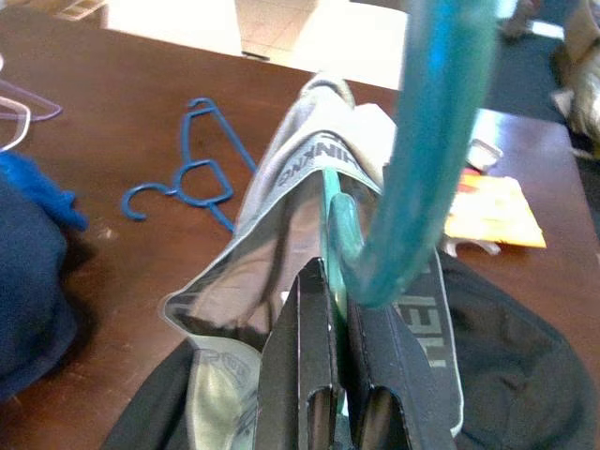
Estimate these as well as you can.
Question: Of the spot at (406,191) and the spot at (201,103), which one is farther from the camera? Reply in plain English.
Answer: The spot at (201,103), I'd say.

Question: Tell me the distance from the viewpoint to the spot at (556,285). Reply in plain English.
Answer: Estimated at 43.4 cm.

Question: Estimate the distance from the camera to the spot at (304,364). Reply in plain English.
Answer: Looks like 6.7 cm.

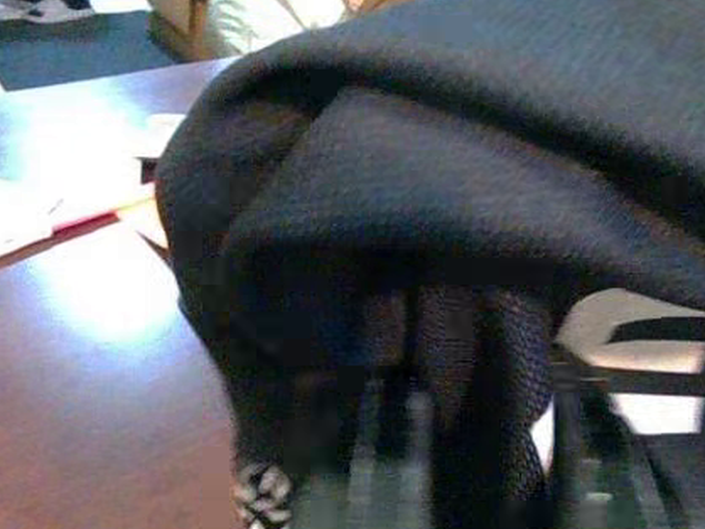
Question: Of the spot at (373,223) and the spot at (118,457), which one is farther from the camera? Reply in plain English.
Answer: The spot at (118,457), I'd say.

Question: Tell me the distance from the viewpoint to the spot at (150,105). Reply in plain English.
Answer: Estimated at 53.2 cm.

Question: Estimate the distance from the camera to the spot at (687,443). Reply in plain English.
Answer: Looks like 9.4 cm.

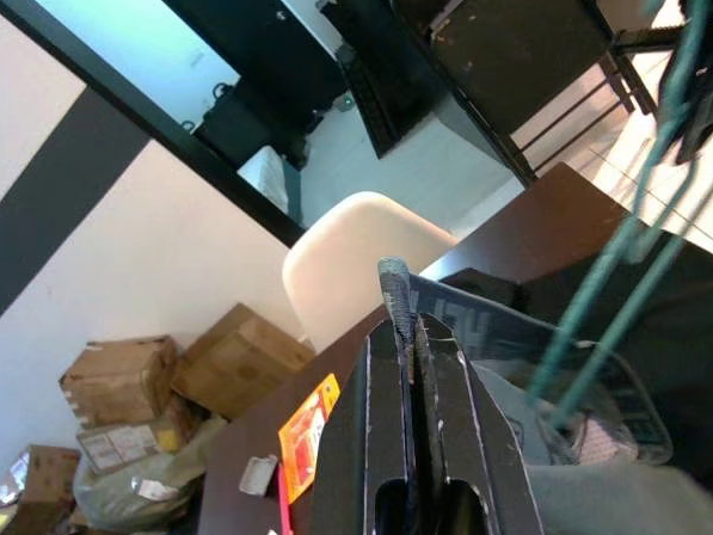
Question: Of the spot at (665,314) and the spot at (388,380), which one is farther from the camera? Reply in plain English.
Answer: The spot at (665,314), I'd say.

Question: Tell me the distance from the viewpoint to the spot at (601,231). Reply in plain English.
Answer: Estimated at 50.5 cm.

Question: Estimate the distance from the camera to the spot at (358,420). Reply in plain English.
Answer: Looks like 7.5 cm.

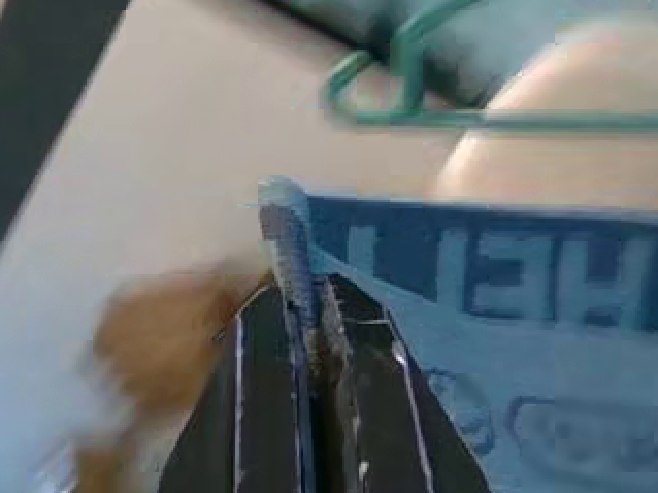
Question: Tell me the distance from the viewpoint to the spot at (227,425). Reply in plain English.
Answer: Estimated at 8.0 cm.

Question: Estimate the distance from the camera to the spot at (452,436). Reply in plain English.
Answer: Looks like 8.1 cm.

